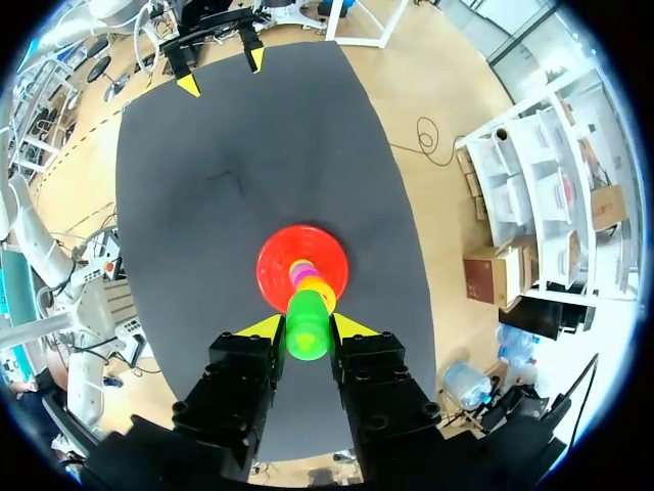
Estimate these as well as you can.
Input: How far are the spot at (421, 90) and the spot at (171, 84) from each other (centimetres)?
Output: ~167.2 cm
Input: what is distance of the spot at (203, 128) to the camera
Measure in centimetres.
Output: It's about 39.7 cm away.
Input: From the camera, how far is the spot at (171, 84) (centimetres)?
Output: The depth is 38.6 cm.
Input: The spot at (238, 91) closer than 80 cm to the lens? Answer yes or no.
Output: yes
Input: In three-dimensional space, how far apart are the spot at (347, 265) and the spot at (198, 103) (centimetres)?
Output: It comes to 51.3 cm.
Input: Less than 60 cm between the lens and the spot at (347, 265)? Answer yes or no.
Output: yes
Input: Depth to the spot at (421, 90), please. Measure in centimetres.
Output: About 124.3 cm.
